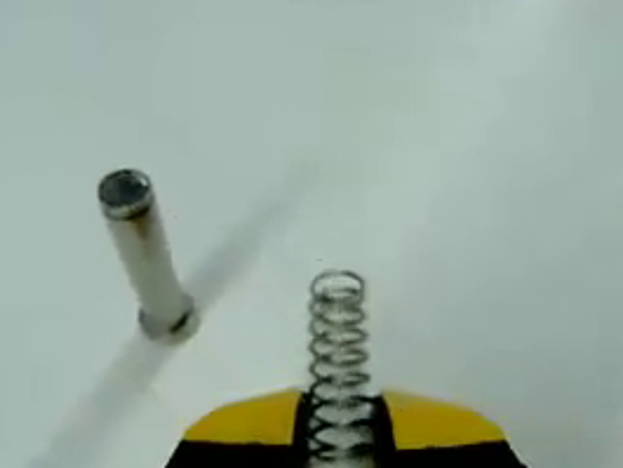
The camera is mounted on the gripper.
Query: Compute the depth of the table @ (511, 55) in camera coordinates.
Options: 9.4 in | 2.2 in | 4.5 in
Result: 9.4 in
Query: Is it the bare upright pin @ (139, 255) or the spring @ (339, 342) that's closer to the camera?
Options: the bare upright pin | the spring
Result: the bare upright pin
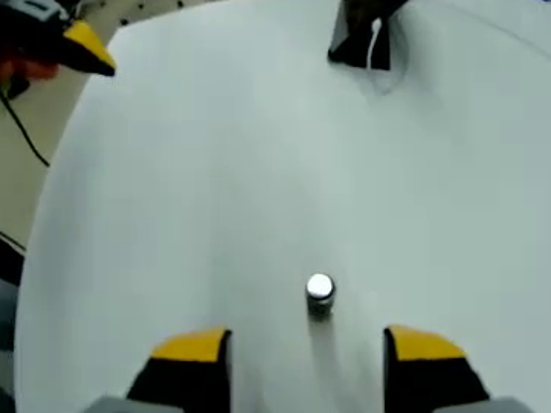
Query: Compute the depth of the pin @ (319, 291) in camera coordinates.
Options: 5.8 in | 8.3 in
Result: 5.8 in
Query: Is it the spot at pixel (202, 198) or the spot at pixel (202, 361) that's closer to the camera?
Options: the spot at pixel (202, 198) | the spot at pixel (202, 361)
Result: the spot at pixel (202, 361)
